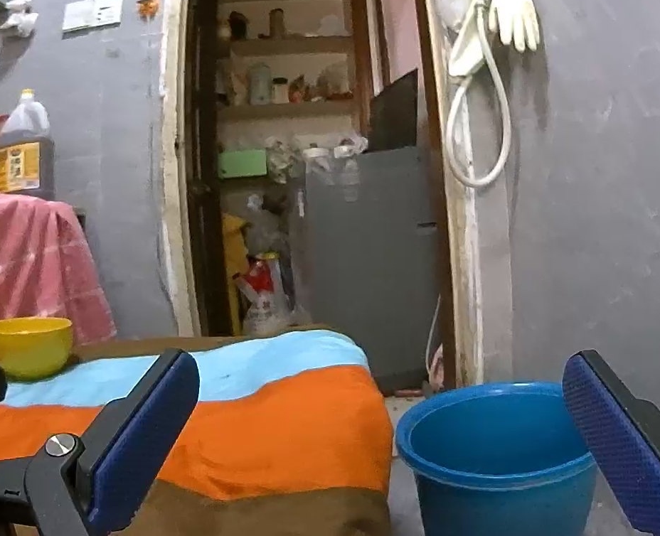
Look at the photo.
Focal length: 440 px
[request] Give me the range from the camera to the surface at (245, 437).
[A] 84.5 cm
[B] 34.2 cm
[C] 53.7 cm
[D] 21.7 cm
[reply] B
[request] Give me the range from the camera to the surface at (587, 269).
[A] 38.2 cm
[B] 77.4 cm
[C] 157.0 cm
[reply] B
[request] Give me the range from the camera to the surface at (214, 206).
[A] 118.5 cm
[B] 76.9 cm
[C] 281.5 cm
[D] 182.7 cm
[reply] D
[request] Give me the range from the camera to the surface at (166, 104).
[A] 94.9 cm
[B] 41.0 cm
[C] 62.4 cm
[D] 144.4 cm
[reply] A
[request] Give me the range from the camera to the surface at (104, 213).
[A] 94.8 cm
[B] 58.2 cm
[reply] A
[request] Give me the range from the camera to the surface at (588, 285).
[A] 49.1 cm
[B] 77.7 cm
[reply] B
